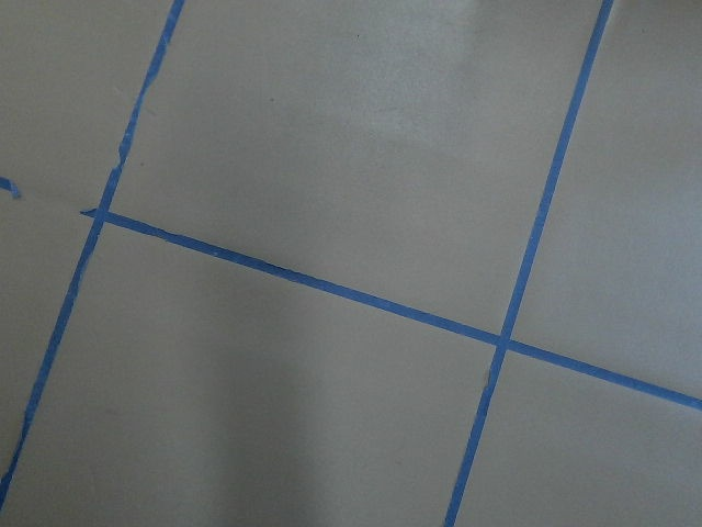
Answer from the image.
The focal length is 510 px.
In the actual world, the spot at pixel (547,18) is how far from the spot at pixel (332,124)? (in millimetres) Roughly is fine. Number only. 242
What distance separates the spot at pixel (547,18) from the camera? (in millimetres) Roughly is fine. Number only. 507
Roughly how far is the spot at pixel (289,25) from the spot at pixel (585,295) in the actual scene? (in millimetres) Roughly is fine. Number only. 390
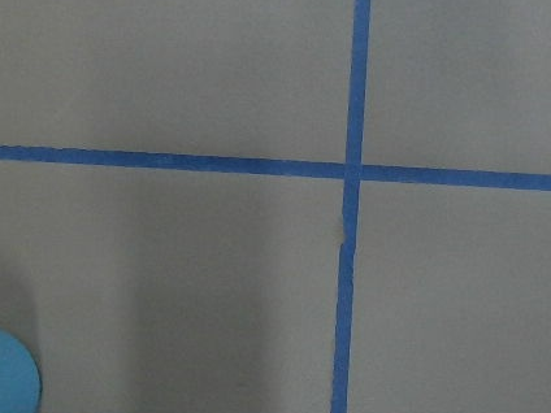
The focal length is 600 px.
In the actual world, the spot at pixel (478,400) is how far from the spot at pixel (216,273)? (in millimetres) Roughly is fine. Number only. 181
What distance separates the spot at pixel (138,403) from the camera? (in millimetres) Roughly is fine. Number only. 396
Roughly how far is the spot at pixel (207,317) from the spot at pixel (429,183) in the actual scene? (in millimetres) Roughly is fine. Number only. 164
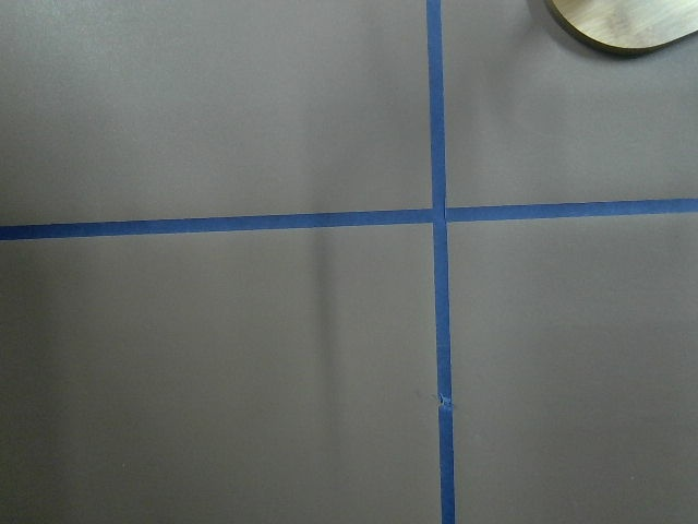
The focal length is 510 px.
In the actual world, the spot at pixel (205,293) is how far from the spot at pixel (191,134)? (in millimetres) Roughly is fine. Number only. 113
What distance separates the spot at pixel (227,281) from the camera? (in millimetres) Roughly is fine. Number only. 364
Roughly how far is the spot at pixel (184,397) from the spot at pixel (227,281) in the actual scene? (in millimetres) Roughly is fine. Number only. 91
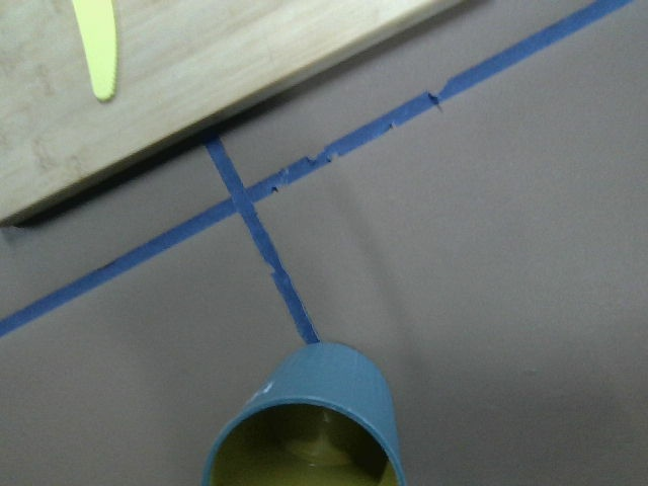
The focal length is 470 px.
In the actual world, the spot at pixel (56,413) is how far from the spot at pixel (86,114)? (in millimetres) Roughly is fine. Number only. 188
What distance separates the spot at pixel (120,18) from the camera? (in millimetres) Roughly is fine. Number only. 270
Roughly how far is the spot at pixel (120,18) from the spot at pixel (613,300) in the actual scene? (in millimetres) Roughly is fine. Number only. 323
